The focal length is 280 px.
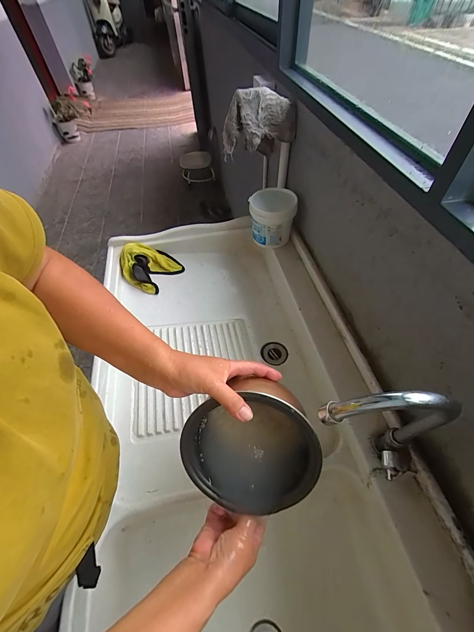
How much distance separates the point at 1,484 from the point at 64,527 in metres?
0.127

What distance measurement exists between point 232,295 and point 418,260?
50.9 centimetres

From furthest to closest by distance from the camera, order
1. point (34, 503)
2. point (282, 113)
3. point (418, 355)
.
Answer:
point (282, 113) > point (418, 355) > point (34, 503)

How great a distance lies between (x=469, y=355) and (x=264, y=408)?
0.265 meters

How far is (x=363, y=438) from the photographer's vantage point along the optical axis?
491mm

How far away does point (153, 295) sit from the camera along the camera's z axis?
76.4cm

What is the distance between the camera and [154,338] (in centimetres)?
33.1

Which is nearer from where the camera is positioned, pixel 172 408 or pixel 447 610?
pixel 447 610

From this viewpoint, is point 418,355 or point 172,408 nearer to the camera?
point 418,355

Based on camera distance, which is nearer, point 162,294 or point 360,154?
point 360,154

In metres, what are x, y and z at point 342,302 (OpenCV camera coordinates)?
(0.234, -0.030, 0.611)

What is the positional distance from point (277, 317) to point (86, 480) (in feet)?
1.848

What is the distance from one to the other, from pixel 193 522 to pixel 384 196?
678mm

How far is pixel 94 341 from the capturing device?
32.1 centimetres

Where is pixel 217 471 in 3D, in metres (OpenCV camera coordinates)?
(-0.027, 0.211, 0.374)

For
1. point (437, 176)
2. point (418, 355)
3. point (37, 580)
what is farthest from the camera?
point (418, 355)

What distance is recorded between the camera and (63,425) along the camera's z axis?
241 millimetres

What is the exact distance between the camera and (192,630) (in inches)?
10.33

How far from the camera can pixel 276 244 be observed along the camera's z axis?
79.3 centimetres

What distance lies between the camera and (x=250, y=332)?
0.733 metres

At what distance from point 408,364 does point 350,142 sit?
15.64 inches

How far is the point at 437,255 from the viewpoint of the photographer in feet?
1.137

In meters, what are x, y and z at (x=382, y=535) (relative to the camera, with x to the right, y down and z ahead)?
(0.234, 0.353, 0.444)
